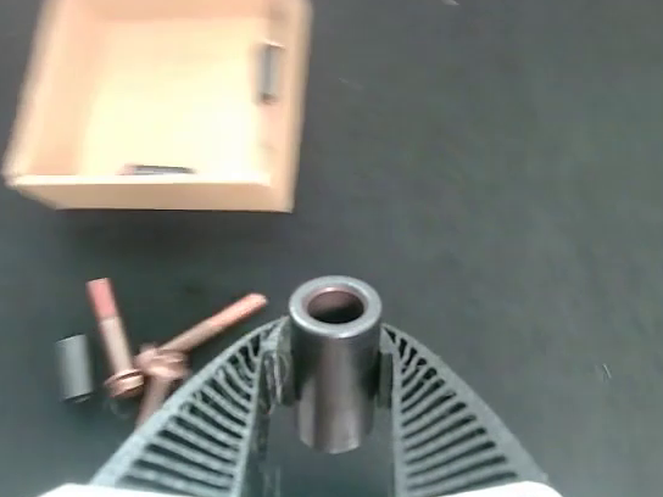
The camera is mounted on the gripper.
1. In this picture, how far from the camera is the spot at pixel x=182, y=434? Roughly is fine.
~9 cm.
2. Going by depth from the camera, is the black sleeve at x=334, y=369 the nearer one relative to the spot at pixel x=88, y=280?
Yes.
3. How much distance separates the camera from the spot at pixel x=126, y=291? Roughly is fine.
~34 cm.
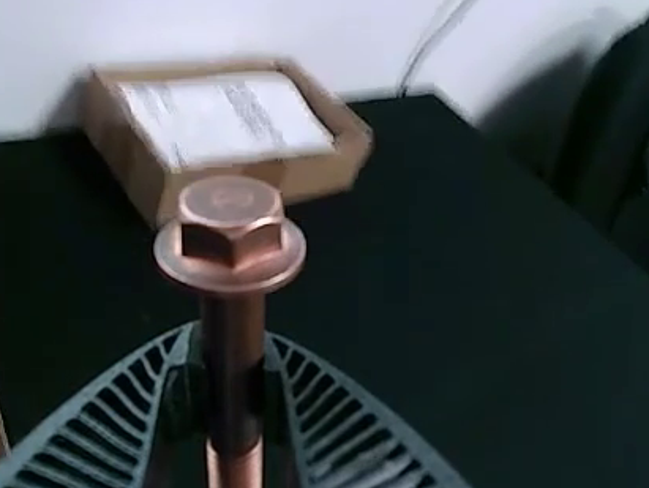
4. In this picture, how far from the camera is the copper bolt at x=229, y=244? Roughly is fine.
~10 cm.
5. Going by depth from the camera, is the spot at pixel x=596, y=153 the nearer one relative to the spot at pixel x=51, y=152?
No.
6. How much distance separates the camera from the spot at pixel x=585, y=264? Roughly is fine.
~61 cm.
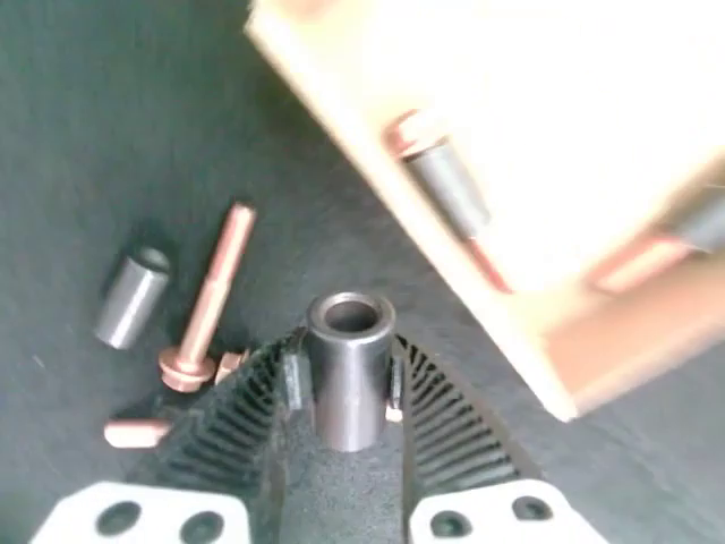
7. In this picture, how far from the camera is the black table at x=102, y=136? Roughly is fine.
~17 cm.
8. How much distance separates the camera from the loose sleeve at x=130, y=296? Roughly is fine.
~18 cm.
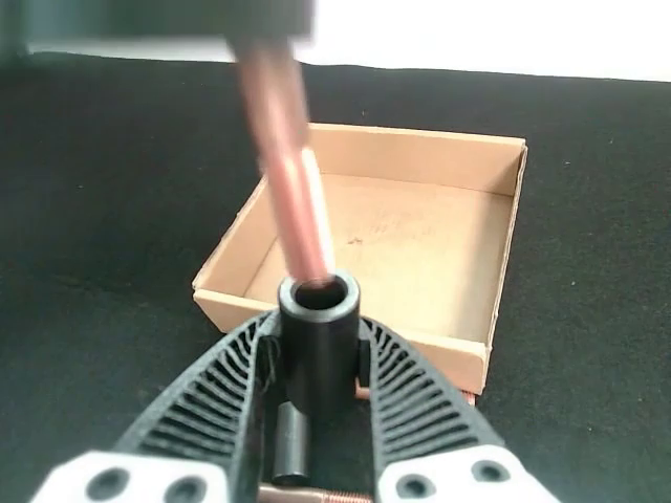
9. In this picture, how far from the camera is the black sleeve at x=318, y=335? Roughly is fine.
~11 cm.
10. How much distance separates the camera from the spot at pixel x=521, y=311? Roughly is fine.
~27 cm.
